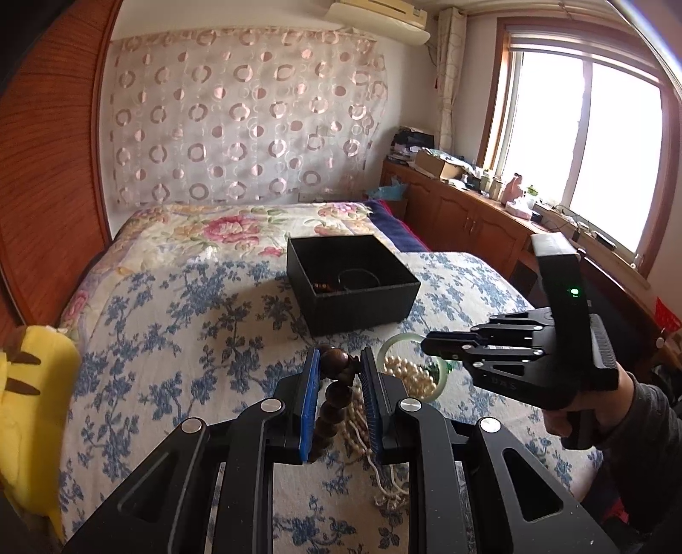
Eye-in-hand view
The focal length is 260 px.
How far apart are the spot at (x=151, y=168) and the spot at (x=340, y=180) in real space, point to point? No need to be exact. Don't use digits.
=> five feet
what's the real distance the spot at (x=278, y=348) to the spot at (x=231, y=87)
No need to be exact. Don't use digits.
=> seven feet
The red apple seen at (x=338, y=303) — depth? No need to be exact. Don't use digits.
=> not in this picture
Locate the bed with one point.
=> (x=179, y=307)
